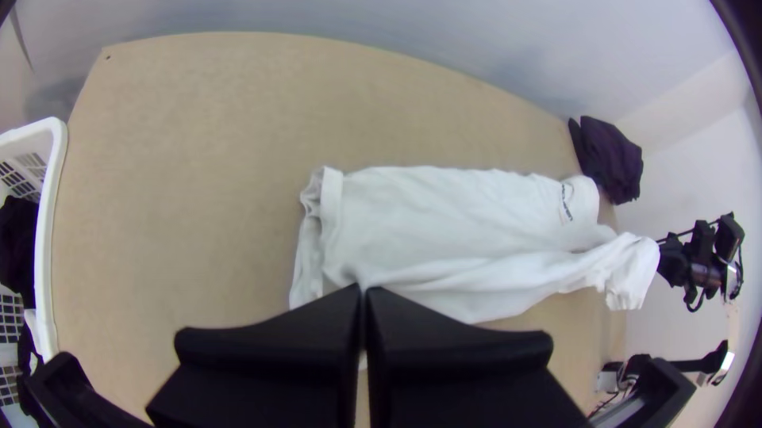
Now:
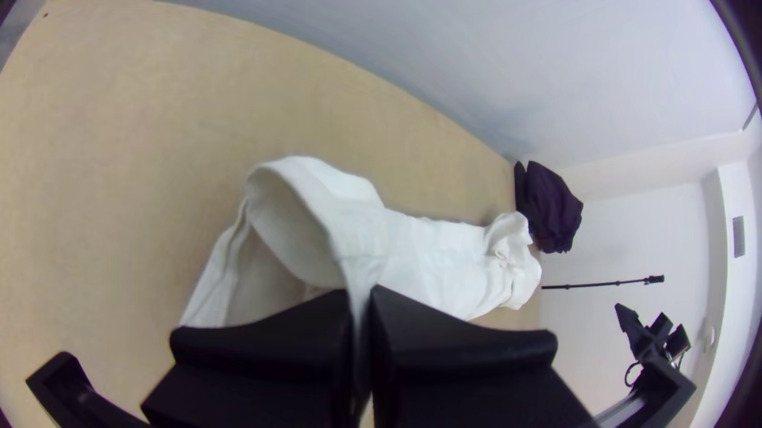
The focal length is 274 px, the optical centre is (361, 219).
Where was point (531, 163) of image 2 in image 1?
[583, 118]
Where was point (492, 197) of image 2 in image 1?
[551, 154]
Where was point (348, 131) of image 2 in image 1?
[404, 110]
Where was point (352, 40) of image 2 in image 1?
[386, 41]
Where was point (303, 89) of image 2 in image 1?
[356, 82]
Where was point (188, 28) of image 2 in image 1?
[246, 54]
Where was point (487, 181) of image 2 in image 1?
[544, 139]
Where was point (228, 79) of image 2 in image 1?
[293, 85]
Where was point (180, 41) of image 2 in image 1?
[243, 64]
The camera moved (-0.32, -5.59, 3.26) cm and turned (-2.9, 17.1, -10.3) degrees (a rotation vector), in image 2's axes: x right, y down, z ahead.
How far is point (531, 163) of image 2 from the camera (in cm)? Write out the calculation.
Same point in image 1: (583, 118)
Lens distortion: too large to triangulate
Estimated depth ≈ 67.2 cm
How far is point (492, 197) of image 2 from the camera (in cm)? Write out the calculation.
Same point in image 1: (551, 154)
Lens distortion: too large to triangulate
Estimated depth ≈ 52.7 cm
